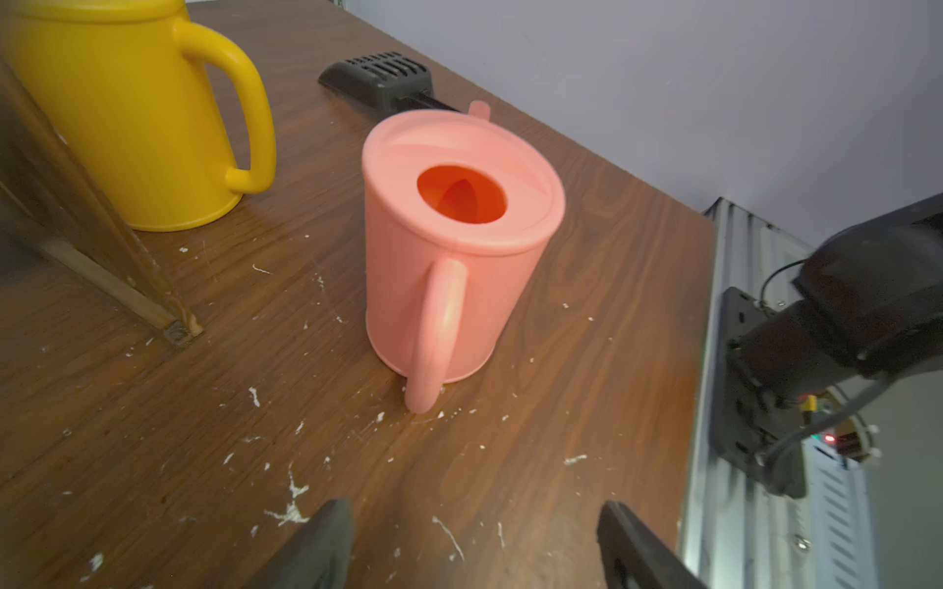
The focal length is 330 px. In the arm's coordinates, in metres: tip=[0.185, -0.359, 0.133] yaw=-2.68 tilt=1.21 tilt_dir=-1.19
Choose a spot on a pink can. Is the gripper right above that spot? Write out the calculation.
Pink can: pixel (447, 242)
Going straight down, the gripper lands at: (428, 566)
Gap right in the image ≈ -0.015 m (as if seen from straight overhead; perspective puts the point's pixel right of the landing spot)
Gap up in the image ≈ 0.082 m
Image right, in the arm's axes = (cos(yaw), sin(yaw)) = (cos(-2.68), sin(-2.68)) = (-0.895, -0.445)
Image up, in the arm's axes = (-sin(yaw), cos(yaw)) = (0.445, -0.895)
Move = gap right × image right + gap up × image up = -0.015 × (-0.895, -0.445) + 0.082 × (0.445, -0.895) = (0.050, -0.067) m
Target = tip + move = (0.185, -0.359) + (0.050, -0.067) = (0.235, -0.426) m
Distance to move = √(0.050² + (-0.067)²) = 0.084 m
Lined up (within 0.02 m)? 0.084 ≥ 0.02, so no
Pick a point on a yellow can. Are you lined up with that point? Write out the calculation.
Yellow can: pixel (106, 60)
Going straight down, the gripper lands at: (428, 566)
Gap right in the image ≈ -0.186 m
Gap up in the image ≈ 0.167 m
Image right, in the arm's axes = (cos(yaw), sin(yaw)) = (cos(-2.68), sin(-2.68)) = (-0.895, -0.445)
Image up, in the arm's axes = (-sin(yaw), cos(yaw)) = (0.445, -0.895)
Move = gap right × image right + gap up × image up = -0.186 × (-0.895, -0.445) + 0.167 × (0.445, -0.895) = (0.241, -0.067) m
Target = tip + move = (0.185, -0.359) + (0.241, -0.067) = (0.426, -0.426) m
Distance to move = √(0.241² + (-0.067)²) = 0.250 m
Lined up (within 0.02 m)? 0.250 ≥ 0.02, so no
